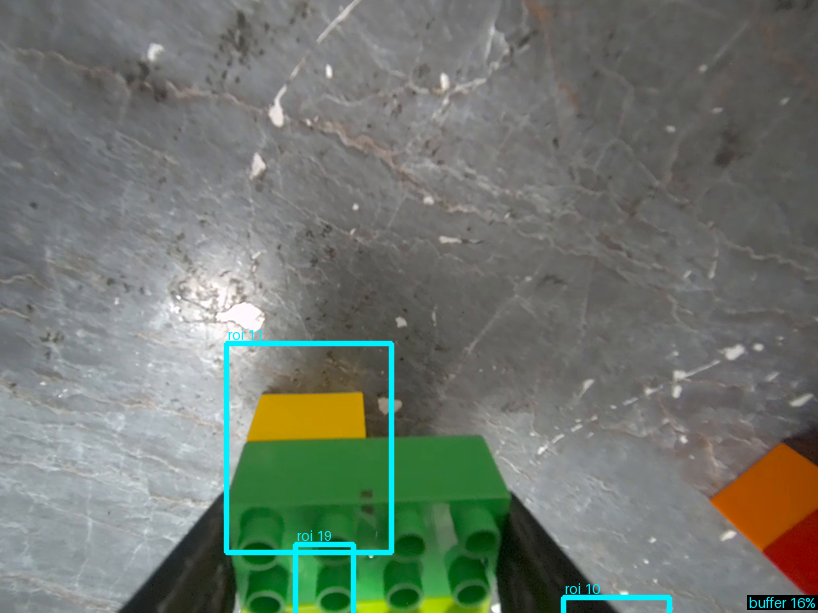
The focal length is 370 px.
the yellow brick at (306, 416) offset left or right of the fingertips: left by 1.9 centimetres
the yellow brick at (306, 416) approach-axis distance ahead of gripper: 1.5 centimetres
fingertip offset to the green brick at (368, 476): left by 0.2 centimetres, up by 0.7 centimetres, forward by 0.4 centimetres
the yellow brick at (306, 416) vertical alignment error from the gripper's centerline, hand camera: up by 1.5 centimetres
